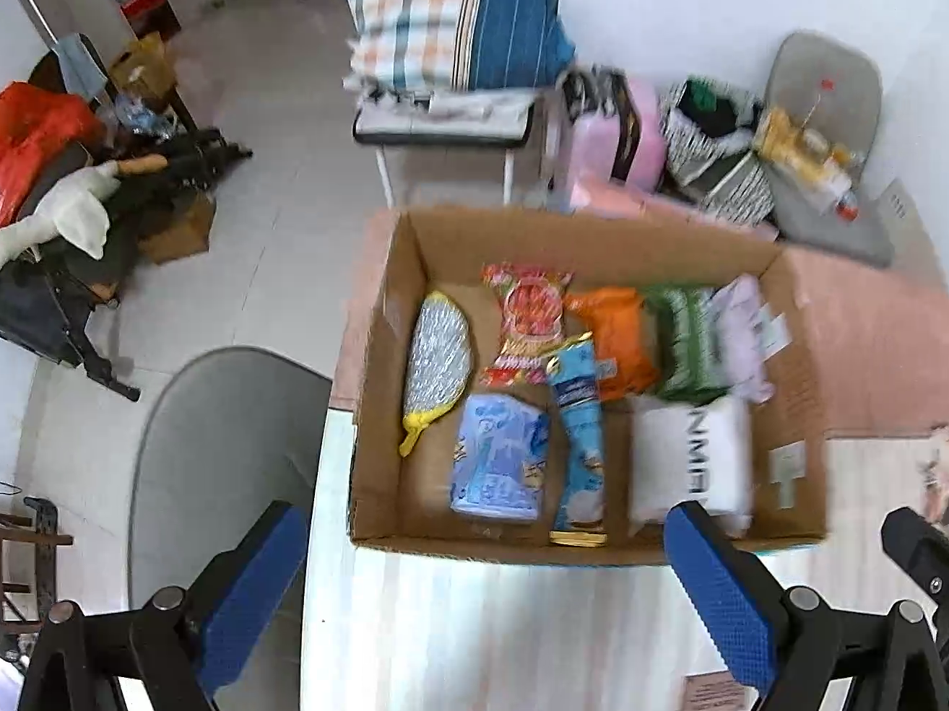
Suppose the image is cut in two down the middle and only the left piece is saved. Is the white pouch in the saved piece? no
For someone facing the lens head-on, which arm, right or left, could reach the white pouch without crossing their body? left
